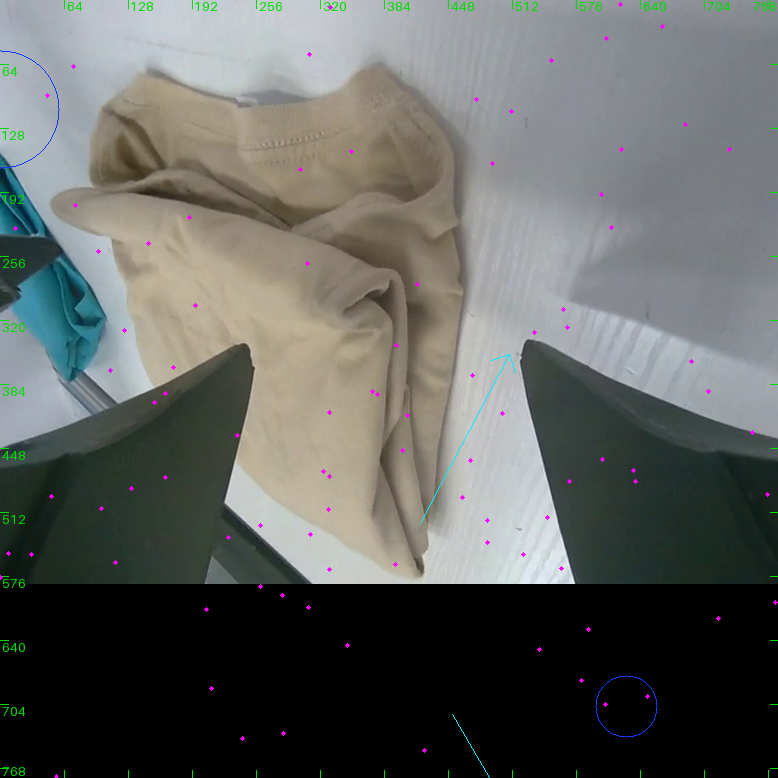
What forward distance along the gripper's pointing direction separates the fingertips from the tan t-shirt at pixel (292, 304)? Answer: 2.7 cm
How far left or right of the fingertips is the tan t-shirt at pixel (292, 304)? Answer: 3.4 cm left
